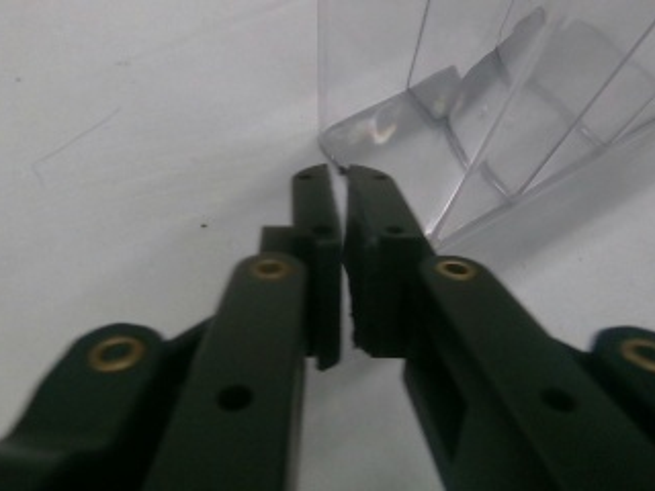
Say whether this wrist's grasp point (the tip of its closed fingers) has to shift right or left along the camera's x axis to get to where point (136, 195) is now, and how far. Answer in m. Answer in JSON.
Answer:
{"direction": "left", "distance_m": 0.065}

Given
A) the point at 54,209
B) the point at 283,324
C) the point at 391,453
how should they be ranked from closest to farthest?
1. the point at 283,324
2. the point at 391,453
3. the point at 54,209

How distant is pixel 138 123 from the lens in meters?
0.16

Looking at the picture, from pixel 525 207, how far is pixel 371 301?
8.7 centimetres

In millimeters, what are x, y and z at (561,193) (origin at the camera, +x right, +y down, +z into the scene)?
(79, -18, 153)

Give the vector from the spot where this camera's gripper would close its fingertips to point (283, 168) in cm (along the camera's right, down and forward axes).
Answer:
(-1.5, -2.2, 4.7)

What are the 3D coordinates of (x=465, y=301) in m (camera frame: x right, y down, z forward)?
(0.022, 0.009, 0.072)

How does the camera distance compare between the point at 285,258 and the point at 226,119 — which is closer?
the point at 285,258

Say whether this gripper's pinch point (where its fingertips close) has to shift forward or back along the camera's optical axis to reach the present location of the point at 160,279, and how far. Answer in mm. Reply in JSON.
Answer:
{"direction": "forward", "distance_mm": 27}

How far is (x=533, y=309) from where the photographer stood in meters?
0.13

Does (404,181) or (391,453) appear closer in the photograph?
(391,453)

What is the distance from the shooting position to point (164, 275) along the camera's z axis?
0.446 ft

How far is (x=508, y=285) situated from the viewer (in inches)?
5.40

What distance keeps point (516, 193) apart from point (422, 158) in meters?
0.03

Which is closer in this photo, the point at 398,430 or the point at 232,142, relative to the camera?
the point at 398,430

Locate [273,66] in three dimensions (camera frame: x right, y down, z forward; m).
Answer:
(-0.022, -0.072, 0.177)

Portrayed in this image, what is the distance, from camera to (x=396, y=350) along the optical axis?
0.09 metres

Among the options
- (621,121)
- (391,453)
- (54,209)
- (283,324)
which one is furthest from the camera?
(621,121)

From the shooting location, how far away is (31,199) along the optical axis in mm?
147

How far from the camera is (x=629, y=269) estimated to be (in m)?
0.14

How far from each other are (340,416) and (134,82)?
147 mm

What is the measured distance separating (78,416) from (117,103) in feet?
0.49

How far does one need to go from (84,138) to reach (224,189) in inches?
2.31

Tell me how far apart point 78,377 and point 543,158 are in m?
0.16

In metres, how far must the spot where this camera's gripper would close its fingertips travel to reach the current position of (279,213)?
0.04

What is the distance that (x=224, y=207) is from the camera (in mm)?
147

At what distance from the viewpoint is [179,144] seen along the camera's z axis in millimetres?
159
